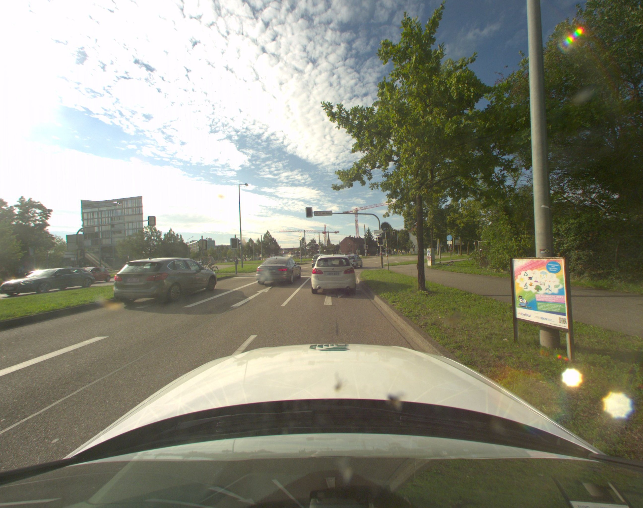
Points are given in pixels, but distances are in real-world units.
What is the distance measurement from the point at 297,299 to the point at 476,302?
5.42 meters

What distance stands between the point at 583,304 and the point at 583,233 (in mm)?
3855

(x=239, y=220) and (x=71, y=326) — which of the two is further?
(x=239, y=220)

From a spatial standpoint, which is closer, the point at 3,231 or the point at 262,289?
the point at 262,289

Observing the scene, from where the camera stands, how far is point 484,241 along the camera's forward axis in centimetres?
1112

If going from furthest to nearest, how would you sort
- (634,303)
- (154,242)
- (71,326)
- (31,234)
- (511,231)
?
(154,242) > (31,234) > (511,231) > (71,326) > (634,303)

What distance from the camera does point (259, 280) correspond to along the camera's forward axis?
12.1m

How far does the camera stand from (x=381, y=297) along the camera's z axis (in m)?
7.59

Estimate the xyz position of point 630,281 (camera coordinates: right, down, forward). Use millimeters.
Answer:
(8249, 769, 6515)

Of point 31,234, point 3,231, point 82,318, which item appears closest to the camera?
point 82,318

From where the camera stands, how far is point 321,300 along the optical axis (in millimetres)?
8399

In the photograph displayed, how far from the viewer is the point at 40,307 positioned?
22.4 feet

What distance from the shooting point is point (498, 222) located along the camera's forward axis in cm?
1121

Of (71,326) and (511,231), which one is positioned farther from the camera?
(511,231)

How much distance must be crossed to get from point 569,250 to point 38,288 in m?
25.7

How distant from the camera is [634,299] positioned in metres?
5.44

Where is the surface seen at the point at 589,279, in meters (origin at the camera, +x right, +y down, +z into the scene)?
(7.95, 0.81, 7.27)

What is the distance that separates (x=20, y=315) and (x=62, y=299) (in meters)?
2.85

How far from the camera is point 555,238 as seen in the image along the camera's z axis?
8.65 m

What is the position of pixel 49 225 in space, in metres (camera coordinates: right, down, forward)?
(-57.53, -5.48, 50.16)

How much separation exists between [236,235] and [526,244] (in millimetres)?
20014

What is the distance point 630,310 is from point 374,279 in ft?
27.1

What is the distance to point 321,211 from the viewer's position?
23.4m
